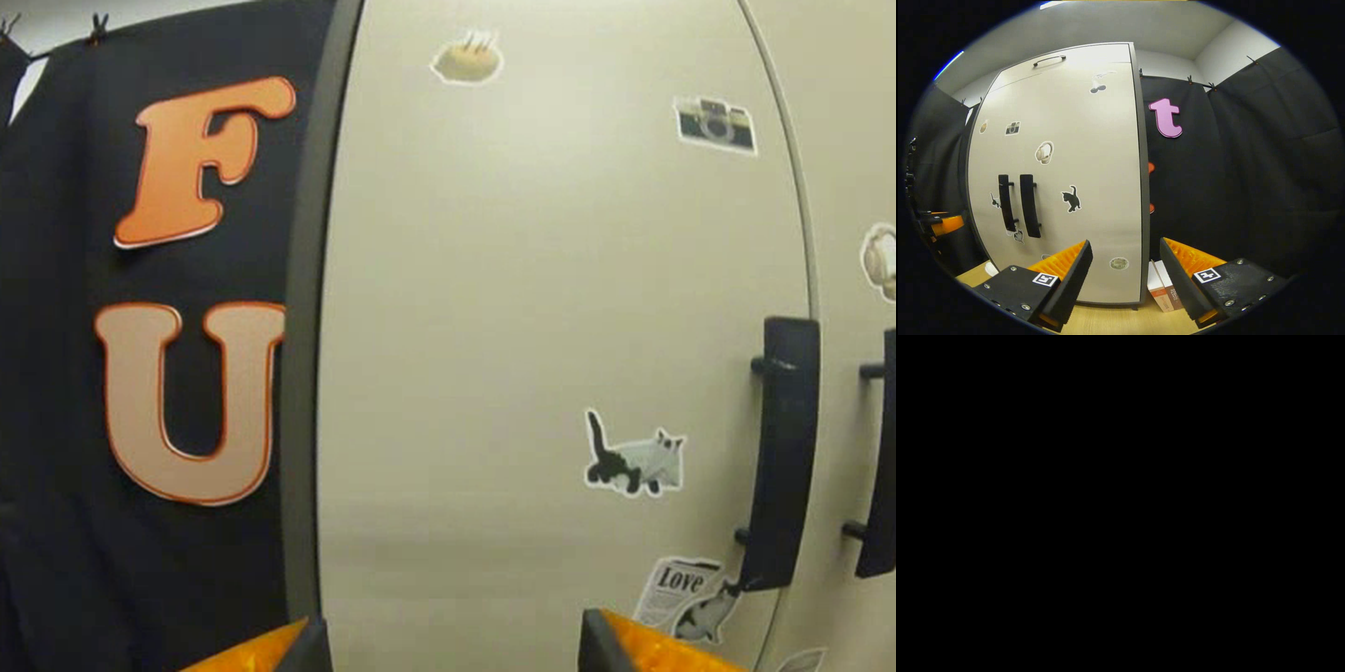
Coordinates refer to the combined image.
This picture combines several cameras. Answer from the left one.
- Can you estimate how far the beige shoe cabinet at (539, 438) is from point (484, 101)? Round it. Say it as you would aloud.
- nineteen centimetres
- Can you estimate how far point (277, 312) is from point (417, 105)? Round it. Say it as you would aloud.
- forty-five centimetres
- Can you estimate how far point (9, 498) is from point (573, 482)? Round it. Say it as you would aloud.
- seventy-eight centimetres
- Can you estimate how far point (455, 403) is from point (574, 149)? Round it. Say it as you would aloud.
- fifteen centimetres
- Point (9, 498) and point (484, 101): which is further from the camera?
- point (9, 498)
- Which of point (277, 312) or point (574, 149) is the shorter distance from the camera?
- point (574, 149)
